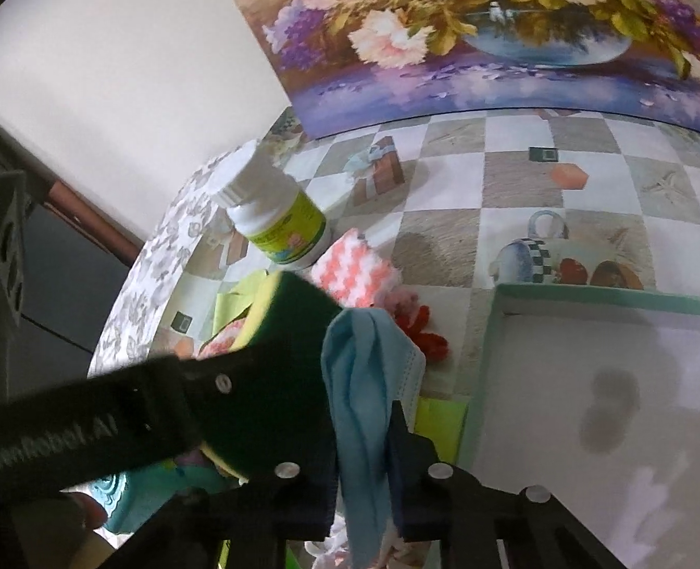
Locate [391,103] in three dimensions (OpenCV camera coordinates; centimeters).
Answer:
(4.5, -20.4, 31.6)

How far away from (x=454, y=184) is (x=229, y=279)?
0.232 meters

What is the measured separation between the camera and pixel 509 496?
0.201 feet

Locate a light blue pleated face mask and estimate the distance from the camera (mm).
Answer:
(364, 400), 97 mm

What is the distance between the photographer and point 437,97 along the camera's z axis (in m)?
0.289

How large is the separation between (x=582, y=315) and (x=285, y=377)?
152 millimetres

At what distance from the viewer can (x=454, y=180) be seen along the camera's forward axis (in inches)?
9.42

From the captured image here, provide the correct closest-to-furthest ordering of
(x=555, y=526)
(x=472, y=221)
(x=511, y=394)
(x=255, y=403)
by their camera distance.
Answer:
(x=555, y=526), (x=255, y=403), (x=511, y=394), (x=472, y=221)

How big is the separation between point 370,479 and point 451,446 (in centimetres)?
5.7

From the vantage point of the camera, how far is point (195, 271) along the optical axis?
332 millimetres

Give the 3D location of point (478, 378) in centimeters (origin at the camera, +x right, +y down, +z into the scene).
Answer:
(5.7, 4.1, 13.0)

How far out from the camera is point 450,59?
25.0 cm

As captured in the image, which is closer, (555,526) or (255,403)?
(555,526)

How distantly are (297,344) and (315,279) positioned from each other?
0.317 feet

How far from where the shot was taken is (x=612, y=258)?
14.7 cm

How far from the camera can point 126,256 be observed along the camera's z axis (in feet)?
3.969

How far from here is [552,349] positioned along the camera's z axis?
0.141m

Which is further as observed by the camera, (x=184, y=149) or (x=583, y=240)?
(x=184, y=149)
